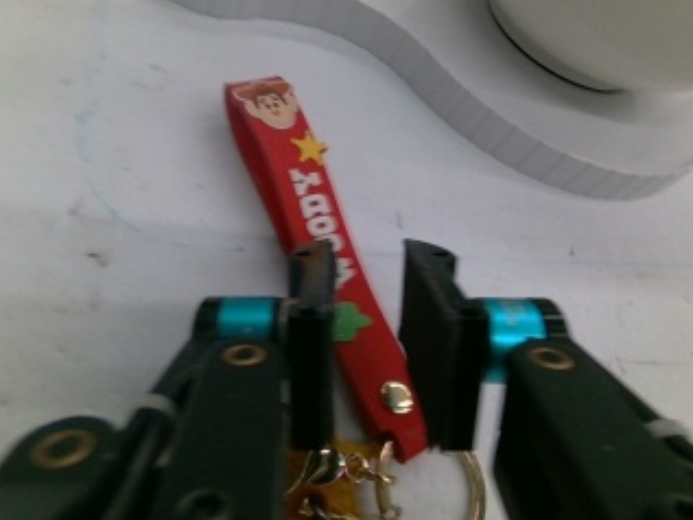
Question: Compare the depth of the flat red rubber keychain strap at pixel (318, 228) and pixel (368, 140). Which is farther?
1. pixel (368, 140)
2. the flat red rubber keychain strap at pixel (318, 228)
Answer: 1.

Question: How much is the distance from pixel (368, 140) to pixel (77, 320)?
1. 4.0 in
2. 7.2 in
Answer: 1.

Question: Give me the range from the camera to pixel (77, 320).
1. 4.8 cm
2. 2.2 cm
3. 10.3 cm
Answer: 3.

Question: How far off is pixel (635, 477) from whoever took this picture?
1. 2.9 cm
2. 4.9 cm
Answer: 2.

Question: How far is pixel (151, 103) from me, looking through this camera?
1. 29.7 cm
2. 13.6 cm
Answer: 2.

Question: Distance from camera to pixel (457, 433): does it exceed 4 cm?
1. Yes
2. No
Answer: 1.

